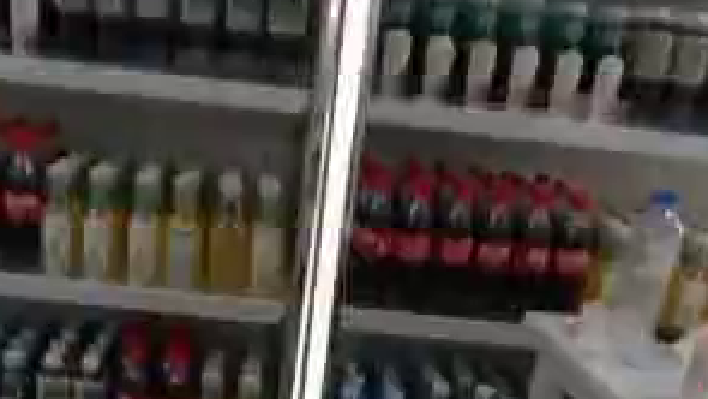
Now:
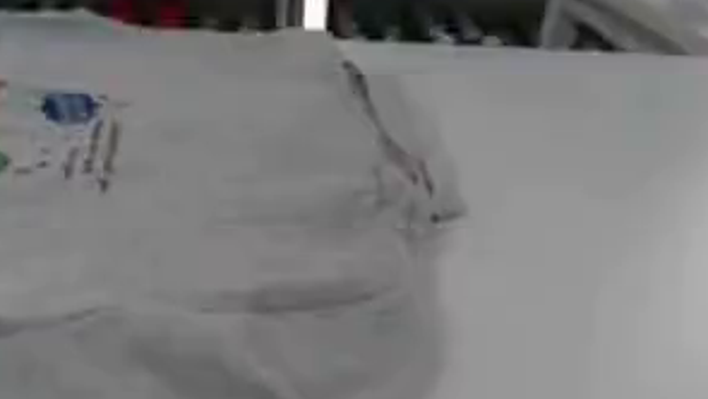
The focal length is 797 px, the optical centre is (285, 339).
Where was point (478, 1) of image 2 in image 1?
[474, 350]
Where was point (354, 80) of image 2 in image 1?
out of view
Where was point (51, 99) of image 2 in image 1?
out of view
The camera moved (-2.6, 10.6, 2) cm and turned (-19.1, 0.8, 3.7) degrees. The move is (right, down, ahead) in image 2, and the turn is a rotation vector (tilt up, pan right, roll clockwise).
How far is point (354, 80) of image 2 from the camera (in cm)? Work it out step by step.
In image 1: out of view, so can't triangulate
Estimated depth ≈ 54.4 cm
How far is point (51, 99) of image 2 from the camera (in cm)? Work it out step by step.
In image 1: out of view, so can't triangulate
Estimated depth ≈ 48.9 cm
